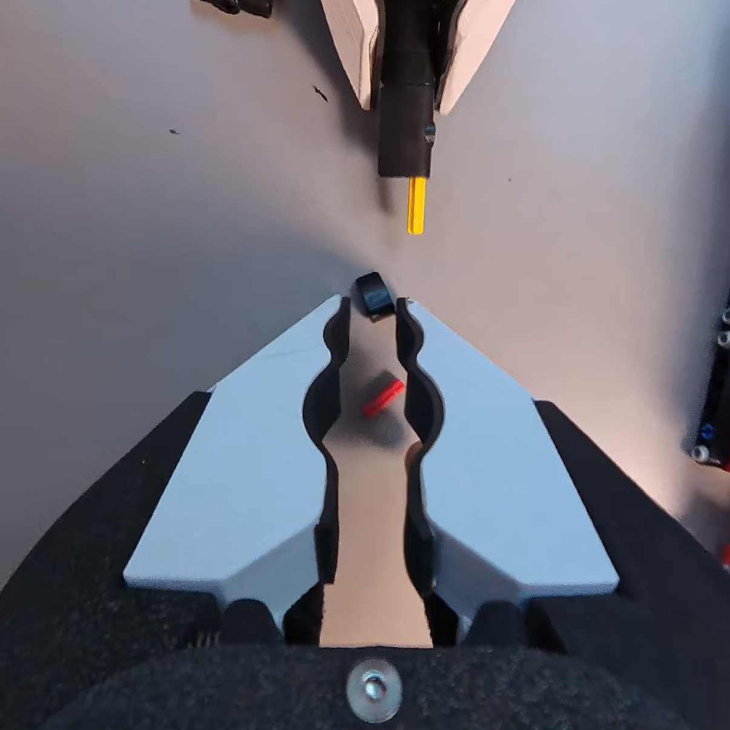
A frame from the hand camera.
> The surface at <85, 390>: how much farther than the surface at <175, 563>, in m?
Along the optical axis, the surface at <85, 390> lies beyond the surface at <175, 563> by 0.084 metres.
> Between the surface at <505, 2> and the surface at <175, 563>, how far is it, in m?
The surface at <175, 563> and the surface at <505, 2> sit about 0.142 metres from each other.
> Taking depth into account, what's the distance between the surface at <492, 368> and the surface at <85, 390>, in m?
The surface at <85, 390> lies at a distance from the surface at <492, 368> of about 0.122 metres.
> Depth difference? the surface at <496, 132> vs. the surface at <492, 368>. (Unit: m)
Taking the surface at <492, 368> as the reference, the surface at <496, 132> is farther away by 0.051 metres.
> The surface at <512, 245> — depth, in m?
The distance from the camera to the surface at <512, 245> comes out to 0.158 metres.
